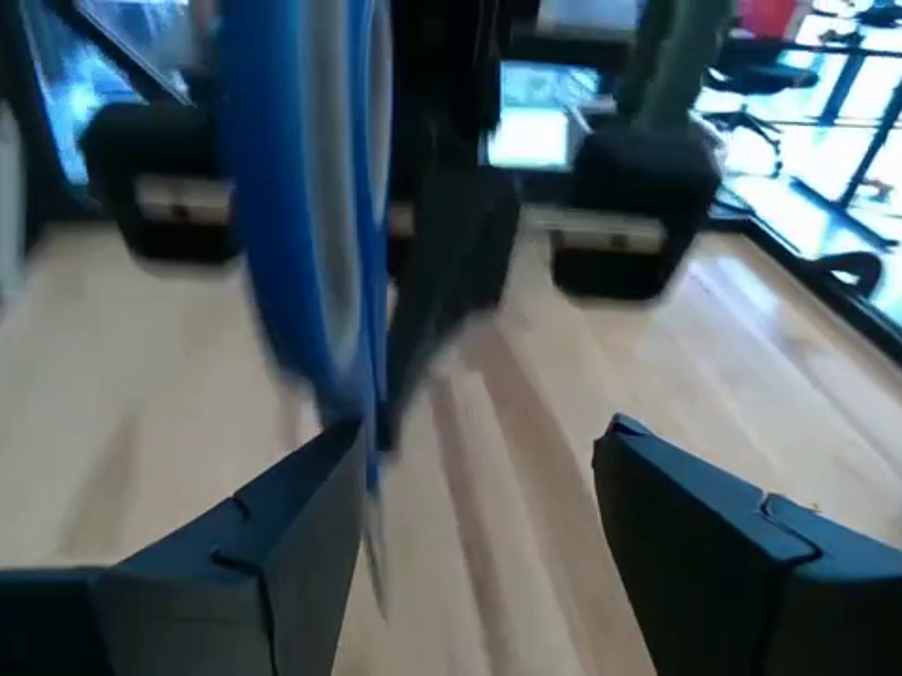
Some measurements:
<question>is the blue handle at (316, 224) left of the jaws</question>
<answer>Yes.</answer>
